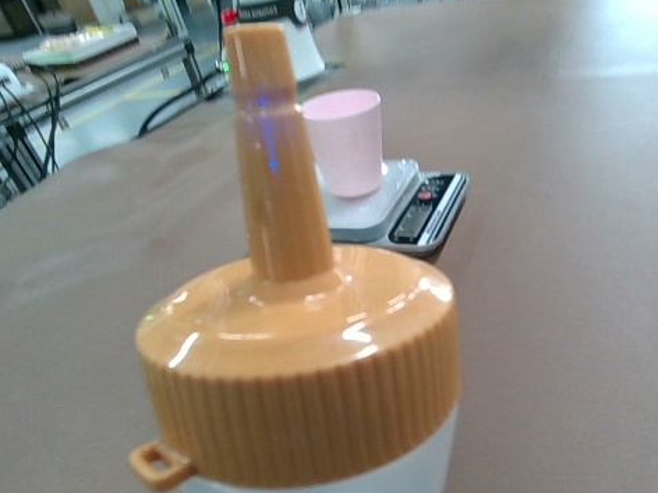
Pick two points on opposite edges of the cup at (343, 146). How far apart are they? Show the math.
Actual size ~ 10.1 cm
Opposite edges: (340, 91), (346, 196)
Size in the image = sqrt((346 - 340)**2 + (196 - 91)**2) = 105 px
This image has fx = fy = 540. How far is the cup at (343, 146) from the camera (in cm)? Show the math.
Depth = focal length * actual size / size in the image = 540 * 10.1 / 105 = 51.9 cm
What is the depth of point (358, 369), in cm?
7.6
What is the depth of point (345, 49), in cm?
122.9
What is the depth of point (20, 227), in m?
0.709
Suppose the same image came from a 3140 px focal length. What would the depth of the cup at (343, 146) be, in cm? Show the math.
Depth = focal length * actual size / size in the image = 3140 * 10.1 / 105 = 302.0 cm
